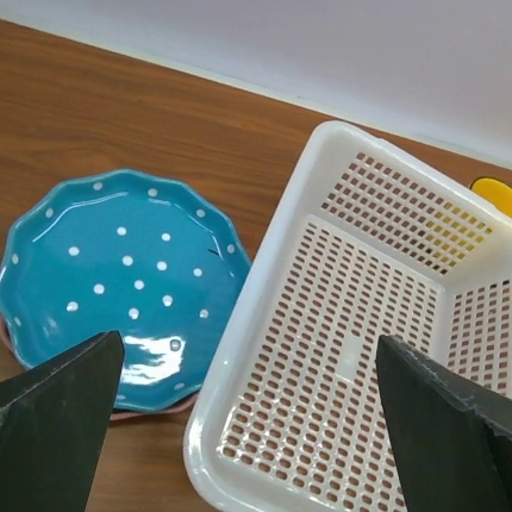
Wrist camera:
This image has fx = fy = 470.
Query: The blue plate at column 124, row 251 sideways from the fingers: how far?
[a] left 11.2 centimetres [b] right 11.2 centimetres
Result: [a]
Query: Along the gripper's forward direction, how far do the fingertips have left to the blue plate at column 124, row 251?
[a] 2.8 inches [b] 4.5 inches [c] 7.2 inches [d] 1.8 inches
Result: [c]
